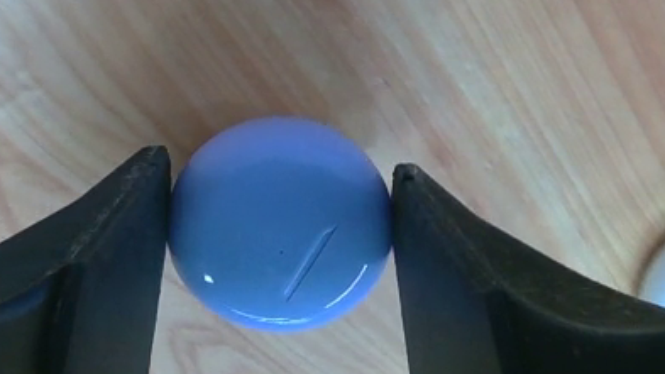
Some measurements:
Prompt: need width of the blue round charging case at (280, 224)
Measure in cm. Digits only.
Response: 4.7

